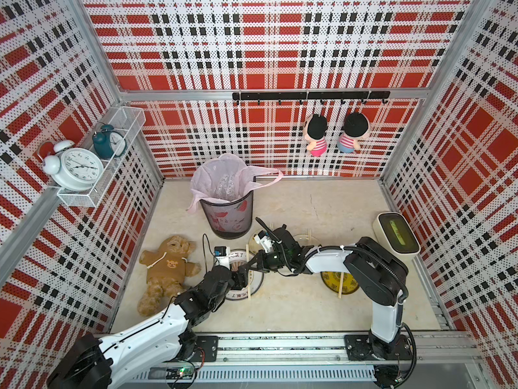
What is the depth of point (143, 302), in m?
0.731
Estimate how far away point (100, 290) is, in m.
0.827
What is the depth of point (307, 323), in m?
0.807
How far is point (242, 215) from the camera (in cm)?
90.4
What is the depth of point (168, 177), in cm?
129.8
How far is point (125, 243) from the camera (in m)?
0.980
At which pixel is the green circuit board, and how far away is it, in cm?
(186, 372), 70.3 cm
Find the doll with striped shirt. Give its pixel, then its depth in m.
(348, 142), 1.006 m
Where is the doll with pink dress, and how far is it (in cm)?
(315, 139), 99.1 cm
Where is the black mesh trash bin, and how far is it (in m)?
(233, 219), 0.893 m
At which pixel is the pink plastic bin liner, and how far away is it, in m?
(224, 178), 0.982 m
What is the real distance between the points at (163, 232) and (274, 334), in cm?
61.5
